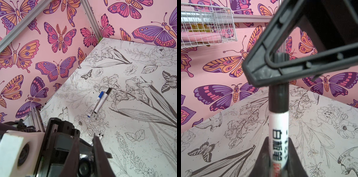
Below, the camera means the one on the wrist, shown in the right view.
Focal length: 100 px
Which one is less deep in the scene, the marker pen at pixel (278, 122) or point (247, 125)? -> The marker pen at pixel (278, 122).
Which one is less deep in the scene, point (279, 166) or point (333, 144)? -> Point (279, 166).
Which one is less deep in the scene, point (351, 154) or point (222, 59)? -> Point (351, 154).
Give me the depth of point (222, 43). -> Roughly 47.6cm.
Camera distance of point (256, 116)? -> Roughly 49.2cm.
